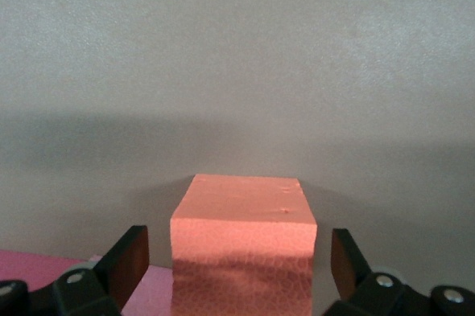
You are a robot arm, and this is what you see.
In the wrist camera's image, what's the vertical gap between the salmon-coloured block at <244, 231> and the gripper's pointing direction?
Just 2.4 centimeters up.
Estimate how far from the lens the salmon-coloured block at <244, 231> is.
Its depth is about 12.5 centimeters.
Work out how far left or right the salmon-coloured block at <244, 231> is from the claw.
0.4 centimeters right, approximately.
